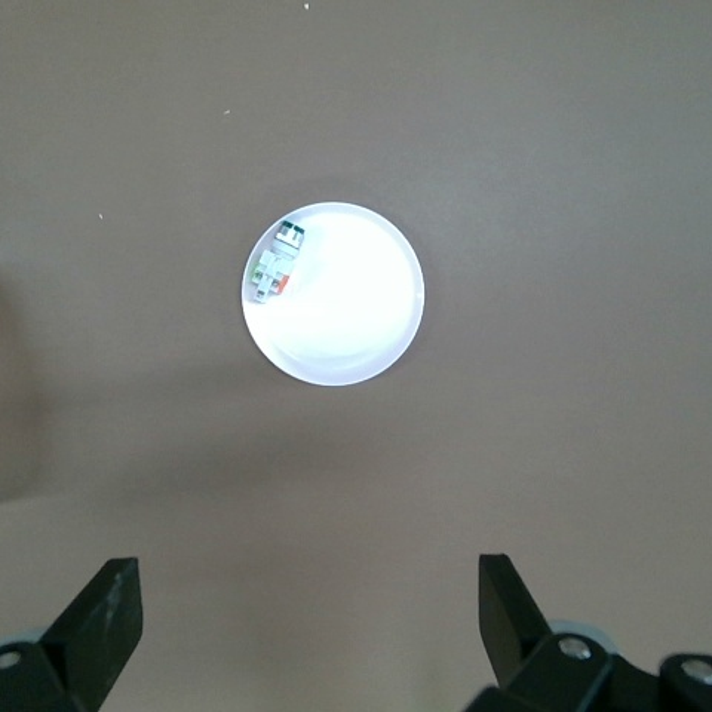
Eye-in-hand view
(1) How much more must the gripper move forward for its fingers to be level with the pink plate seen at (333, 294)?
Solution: 443 millimetres
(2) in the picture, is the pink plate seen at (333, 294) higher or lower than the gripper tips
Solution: higher
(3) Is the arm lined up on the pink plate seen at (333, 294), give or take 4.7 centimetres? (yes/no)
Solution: no
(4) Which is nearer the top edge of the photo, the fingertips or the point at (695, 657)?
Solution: the fingertips
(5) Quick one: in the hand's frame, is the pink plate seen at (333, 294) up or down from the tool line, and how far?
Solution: up by 75 millimetres
